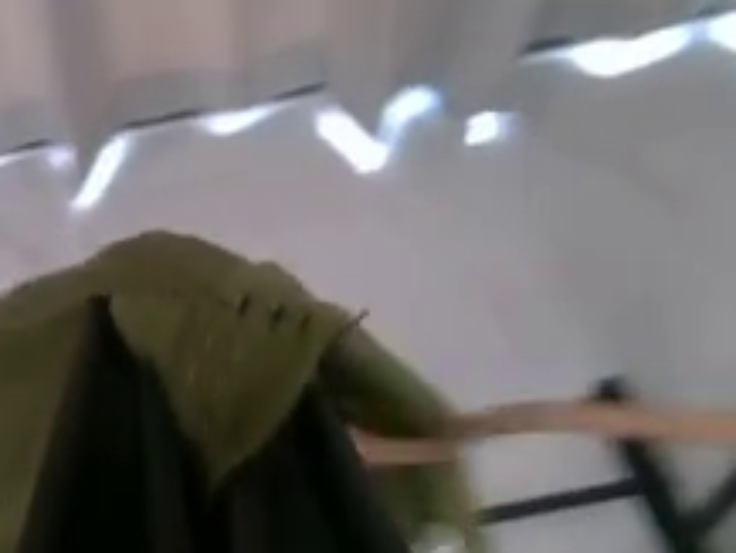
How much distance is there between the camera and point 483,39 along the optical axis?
151.3 cm

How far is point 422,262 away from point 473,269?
0.06 metres

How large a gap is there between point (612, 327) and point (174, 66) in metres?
0.65

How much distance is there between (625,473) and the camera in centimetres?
131.6

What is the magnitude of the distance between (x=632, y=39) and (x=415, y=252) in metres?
0.48

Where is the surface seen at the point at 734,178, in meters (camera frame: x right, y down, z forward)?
(0.460, -0.126, 1.601)

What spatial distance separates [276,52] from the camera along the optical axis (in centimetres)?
152.4

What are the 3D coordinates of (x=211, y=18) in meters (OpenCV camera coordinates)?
(-0.202, -0.336, 1.435)

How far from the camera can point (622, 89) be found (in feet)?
5.53

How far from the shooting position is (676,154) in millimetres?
1622

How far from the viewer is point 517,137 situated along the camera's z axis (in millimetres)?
1617

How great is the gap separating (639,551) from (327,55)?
737 millimetres

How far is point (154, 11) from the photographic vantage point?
1396mm

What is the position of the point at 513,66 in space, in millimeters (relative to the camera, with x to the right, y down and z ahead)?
(181, -276, 1552)

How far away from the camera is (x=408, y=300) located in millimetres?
1439

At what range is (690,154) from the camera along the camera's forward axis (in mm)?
1624

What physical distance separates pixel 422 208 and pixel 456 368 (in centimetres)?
24.7
